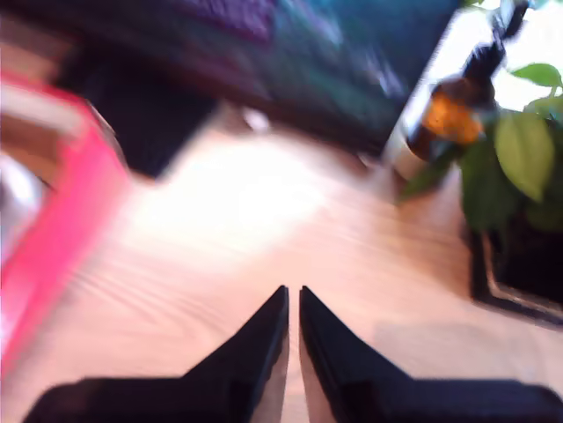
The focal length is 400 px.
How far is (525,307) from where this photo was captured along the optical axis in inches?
13.12

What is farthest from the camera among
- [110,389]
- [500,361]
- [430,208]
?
[430,208]

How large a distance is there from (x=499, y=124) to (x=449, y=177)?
0.613ft

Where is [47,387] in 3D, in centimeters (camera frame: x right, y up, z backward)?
(-17.7, -13.0, -29.6)

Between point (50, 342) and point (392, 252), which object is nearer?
point (50, 342)

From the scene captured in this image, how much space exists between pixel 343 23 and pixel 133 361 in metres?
0.28

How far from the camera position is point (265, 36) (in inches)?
10.05

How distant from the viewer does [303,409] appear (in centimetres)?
30.6

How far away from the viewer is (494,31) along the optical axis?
29.6 centimetres

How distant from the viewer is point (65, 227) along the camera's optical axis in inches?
12.00

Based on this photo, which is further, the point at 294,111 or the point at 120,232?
the point at 120,232

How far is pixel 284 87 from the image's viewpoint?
0.917 feet

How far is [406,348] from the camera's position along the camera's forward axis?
1.107ft

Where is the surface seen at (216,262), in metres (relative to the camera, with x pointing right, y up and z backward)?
(-0.063, -0.046, -0.360)

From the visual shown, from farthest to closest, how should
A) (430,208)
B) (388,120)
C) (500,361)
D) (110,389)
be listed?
(430,208) → (500,361) → (388,120) → (110,389)

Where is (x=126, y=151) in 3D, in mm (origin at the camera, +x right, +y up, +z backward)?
(-161, 61, -403)

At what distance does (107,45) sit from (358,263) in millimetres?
279

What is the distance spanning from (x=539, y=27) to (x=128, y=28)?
0.59 metres

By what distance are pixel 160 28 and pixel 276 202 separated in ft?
0.60

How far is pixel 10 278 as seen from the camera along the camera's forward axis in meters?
0.27

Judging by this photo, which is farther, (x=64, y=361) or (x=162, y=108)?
(x=162, y=108)

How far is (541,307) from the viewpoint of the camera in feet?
1.07
